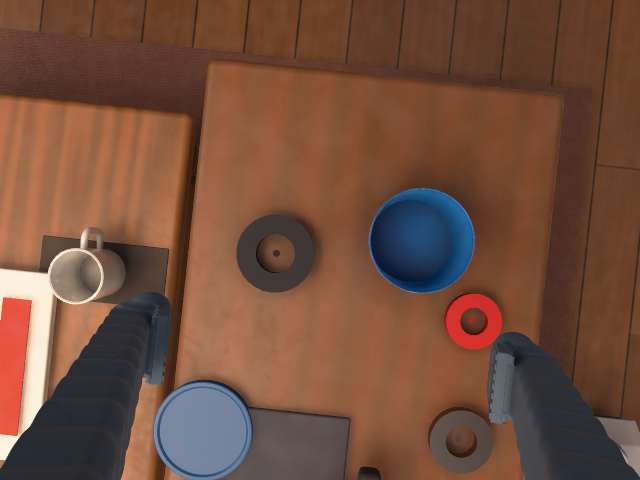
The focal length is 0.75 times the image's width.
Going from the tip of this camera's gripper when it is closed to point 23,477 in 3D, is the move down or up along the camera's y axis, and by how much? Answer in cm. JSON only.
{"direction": "up", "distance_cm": 2.1}

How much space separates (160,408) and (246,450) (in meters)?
0.104

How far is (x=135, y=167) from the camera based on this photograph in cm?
87.2

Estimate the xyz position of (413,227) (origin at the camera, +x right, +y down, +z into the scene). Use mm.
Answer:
(102, -14, 527)

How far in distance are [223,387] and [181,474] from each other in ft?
0.343

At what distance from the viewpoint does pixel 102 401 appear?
136 millimetres

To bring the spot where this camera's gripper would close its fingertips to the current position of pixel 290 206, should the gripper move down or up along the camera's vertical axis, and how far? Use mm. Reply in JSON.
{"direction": "up", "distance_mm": 104}

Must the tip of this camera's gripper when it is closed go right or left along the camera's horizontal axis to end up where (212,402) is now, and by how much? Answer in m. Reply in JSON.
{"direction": "left", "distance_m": 0.122}

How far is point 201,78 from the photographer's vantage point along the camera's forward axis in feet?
4.277

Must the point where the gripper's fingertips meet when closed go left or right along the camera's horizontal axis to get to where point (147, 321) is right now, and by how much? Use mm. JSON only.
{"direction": "left", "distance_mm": 98}

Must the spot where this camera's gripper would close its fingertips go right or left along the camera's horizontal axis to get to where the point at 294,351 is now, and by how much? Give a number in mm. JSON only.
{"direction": "left", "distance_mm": 33}

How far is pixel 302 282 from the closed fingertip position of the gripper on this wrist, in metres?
0.236

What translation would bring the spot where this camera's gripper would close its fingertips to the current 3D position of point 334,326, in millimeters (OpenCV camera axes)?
(11, 28, 234)

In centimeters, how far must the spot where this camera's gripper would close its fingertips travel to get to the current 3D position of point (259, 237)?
24.3

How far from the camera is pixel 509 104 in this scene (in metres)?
0.528

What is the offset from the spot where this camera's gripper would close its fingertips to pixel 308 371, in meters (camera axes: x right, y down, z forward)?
(-0.018, 0.077, 0.234)

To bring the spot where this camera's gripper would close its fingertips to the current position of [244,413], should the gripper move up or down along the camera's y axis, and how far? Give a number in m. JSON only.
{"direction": "down", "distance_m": 0.120}

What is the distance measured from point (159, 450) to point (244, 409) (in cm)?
10.2

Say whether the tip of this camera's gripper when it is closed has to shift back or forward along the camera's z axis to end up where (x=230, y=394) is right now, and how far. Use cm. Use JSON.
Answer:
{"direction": "forward", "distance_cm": 22.6}

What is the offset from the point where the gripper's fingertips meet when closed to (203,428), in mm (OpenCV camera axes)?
(-132, 137, 228)
